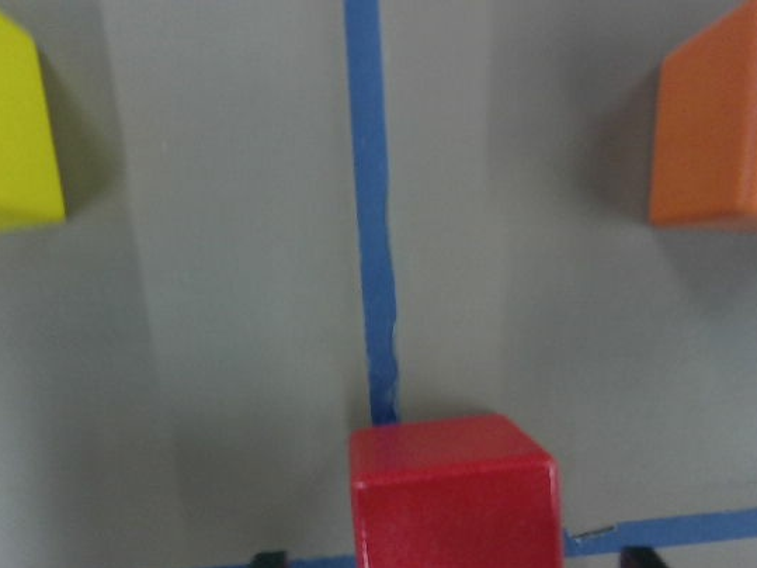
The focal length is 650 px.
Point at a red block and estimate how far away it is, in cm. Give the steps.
Location: (457, 519)
Edges: (357, 553), (561, 532)
Span in pixels = √((561 − 357)² + (553 − 532)²) = 205 px
Actual span ≈ 4.9 cm
Distance = focal length × actual span ÷ span in pixels = 650 × 4.9 ÷ 205 = 15.5 cm
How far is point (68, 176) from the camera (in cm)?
18.3
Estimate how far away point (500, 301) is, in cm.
19.7
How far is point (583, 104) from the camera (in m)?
0.192
